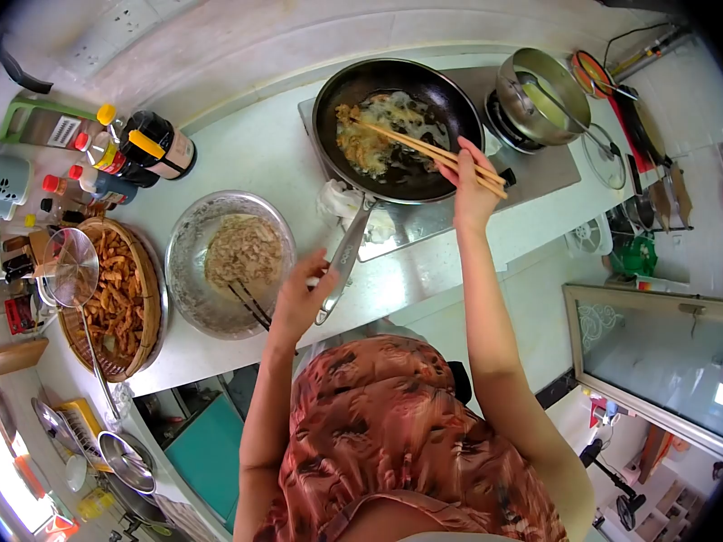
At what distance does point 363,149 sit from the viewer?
0.49 m

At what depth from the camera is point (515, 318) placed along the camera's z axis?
135.8 cm

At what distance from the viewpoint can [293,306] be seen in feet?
1.07

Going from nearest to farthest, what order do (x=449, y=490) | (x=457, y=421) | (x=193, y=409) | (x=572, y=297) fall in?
1. (x=449, y=490)
2. (x=457, y=421)
3. (x=193, y=409)
4. (x=572, y=297)

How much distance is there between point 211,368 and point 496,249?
2.351ft

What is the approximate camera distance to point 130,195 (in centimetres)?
49.0

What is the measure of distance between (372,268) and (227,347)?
0.36 meters

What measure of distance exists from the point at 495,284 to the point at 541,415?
186 millimetres

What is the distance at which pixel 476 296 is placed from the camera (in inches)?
13.85

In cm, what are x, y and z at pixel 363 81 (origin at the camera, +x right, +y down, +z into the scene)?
(0.8, -38.2, 46.7)

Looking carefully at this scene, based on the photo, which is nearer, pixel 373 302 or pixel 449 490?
pixel 449 490

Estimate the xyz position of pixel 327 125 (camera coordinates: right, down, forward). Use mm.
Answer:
(-60, -271, 463)

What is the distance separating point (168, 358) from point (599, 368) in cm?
205.8

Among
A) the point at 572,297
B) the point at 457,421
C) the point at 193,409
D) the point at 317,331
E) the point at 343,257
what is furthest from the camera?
the point at 572,297

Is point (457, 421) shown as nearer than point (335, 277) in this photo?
Yes

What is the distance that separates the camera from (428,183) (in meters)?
0.51

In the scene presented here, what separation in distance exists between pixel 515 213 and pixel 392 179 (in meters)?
0.32

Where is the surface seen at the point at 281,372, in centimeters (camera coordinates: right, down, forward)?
(-9.9, 12.7, 32.2)

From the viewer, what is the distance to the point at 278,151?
55.1 cm

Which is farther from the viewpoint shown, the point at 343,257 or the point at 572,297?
the point at 572,297

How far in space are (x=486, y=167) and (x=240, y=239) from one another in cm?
45.9

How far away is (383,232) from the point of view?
1.784 feet

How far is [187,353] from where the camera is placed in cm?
55.3
